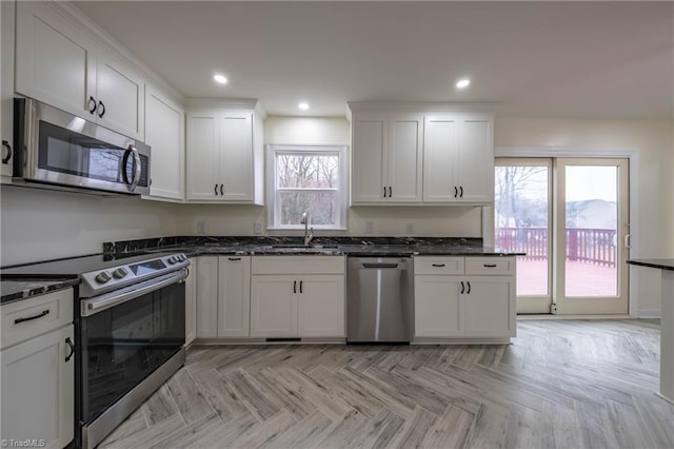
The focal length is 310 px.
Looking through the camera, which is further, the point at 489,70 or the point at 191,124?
the point at 191,124

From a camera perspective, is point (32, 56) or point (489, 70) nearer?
point (32, 56)

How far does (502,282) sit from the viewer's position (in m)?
2.93

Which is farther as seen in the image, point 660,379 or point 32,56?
point 660,379

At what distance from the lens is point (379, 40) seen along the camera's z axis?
83.3 inches

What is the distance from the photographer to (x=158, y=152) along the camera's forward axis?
274cm

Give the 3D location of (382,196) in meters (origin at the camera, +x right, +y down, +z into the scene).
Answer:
(0.49, -0.30, 3.29)

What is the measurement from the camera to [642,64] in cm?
244

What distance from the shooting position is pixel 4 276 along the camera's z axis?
1.49 m

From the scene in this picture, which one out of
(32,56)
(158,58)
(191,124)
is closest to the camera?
(32,56)

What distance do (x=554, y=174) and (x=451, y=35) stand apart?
8.79ft

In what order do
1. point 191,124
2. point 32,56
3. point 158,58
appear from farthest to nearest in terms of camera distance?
1. point 191,124
2. point 158,58
3. point 32,56

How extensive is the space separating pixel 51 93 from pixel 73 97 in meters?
0.15

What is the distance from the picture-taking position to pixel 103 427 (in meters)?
1.66

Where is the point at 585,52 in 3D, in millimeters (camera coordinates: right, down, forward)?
(1821, -1264, 2254)

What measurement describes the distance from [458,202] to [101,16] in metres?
3.28

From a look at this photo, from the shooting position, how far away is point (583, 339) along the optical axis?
3.09 m

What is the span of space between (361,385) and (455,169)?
91.4 inches

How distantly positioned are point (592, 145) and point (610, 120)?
15.3 inches

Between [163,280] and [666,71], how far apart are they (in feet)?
14.2

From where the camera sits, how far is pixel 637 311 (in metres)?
3.74

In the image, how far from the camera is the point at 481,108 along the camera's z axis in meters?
3.23

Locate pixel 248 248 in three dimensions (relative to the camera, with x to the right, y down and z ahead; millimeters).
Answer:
(-928, 247, 3201)
